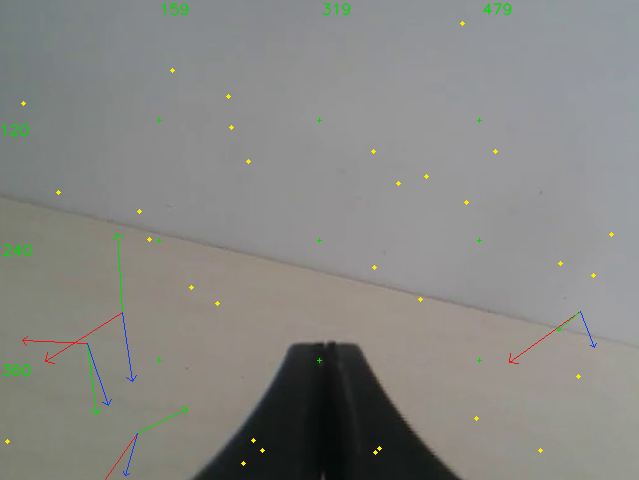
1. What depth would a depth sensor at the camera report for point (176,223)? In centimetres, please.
67.5
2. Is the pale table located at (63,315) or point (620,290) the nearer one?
pale table located at (63,315)
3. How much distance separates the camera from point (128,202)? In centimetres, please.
66.1
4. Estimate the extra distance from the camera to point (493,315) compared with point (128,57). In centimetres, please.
15.3
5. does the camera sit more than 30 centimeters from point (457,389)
Yep
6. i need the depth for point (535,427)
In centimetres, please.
54.6
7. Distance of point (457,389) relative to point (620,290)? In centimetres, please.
29.8
